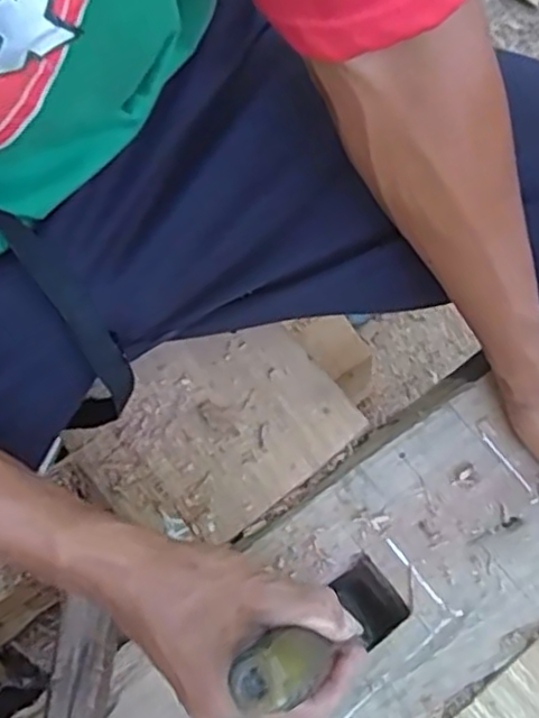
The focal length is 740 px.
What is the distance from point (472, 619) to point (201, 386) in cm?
24.1

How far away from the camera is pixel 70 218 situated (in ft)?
1.447

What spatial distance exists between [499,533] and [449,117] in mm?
266

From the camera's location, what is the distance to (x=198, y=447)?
20.08 inches

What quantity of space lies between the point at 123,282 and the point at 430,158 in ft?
0.645

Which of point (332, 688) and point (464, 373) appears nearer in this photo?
point (332, 688)

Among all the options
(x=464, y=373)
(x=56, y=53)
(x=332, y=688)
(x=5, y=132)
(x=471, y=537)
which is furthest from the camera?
(x=464, y=373)

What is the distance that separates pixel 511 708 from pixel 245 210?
1.127 feet

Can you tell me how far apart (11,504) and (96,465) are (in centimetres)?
16.5

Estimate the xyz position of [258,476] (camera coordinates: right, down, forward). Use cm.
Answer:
(-0.7, 8.0, 50.0)

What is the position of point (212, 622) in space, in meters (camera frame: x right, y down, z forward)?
(-0.027, 0.125, 0.347)

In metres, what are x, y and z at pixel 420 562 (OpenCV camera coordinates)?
(0.098, 0.132, 0.464)

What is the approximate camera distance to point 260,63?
16.92 inches

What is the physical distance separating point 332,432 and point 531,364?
0.141 metres

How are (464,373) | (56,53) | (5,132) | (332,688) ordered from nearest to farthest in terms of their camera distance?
(56,53) → (5,132) → (332,688) → (464,373)

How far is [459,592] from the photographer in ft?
1.494

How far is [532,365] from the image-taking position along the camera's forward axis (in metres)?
0.445

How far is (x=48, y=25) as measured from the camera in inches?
10.79

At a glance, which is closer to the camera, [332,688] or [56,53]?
[56,53]

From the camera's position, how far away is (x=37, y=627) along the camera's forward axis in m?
0.736

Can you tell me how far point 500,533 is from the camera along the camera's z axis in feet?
1.535

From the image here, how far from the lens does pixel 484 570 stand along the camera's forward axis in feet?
1.505
